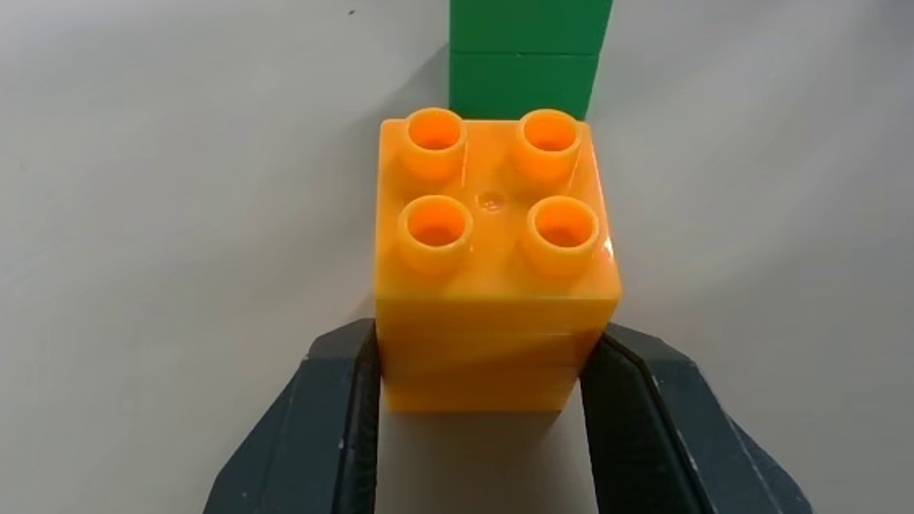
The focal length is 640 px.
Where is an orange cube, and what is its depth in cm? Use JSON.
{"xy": [495, 265], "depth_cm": 8.6}
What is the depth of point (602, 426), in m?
0.09
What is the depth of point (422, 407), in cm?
10.4
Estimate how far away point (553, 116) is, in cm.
9.4
